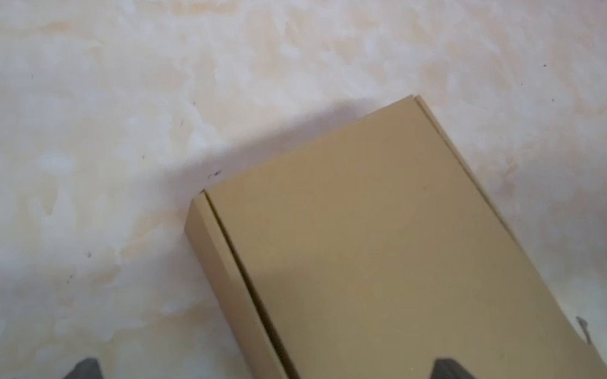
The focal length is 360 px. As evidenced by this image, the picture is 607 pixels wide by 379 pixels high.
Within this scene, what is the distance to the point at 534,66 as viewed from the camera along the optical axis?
1.321 ft

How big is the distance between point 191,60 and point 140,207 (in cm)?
10.2

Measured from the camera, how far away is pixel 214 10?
10.15 inches

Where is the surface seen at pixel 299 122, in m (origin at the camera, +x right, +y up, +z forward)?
(-0.004, 0.044, 0.253)

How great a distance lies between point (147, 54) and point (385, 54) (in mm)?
196

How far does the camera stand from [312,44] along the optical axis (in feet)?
0.934

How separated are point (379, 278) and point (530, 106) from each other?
0.963 feet

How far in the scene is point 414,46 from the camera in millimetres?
335

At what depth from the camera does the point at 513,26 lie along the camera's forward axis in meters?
0.417

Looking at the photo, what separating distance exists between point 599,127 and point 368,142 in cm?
34.2

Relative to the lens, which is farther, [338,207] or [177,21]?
[177,21]

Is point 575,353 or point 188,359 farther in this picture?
point 575,353

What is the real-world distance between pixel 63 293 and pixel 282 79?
0.600 ft

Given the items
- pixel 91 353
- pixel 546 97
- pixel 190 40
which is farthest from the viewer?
pixel 546 97

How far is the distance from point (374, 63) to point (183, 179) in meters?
0.187

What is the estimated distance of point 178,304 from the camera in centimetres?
18.3

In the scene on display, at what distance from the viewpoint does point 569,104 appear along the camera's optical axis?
402 mm

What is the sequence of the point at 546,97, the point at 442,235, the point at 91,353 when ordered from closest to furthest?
the point at 91,353, the point at 442,235, the point at 546,97

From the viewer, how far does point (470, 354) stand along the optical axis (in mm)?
180

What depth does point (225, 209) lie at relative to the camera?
15.5 cm

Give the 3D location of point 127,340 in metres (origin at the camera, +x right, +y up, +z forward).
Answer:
(-0.084, -0.067, 0.168)

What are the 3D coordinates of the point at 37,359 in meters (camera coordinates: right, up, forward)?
(-0.117, -0.070, 0.151)
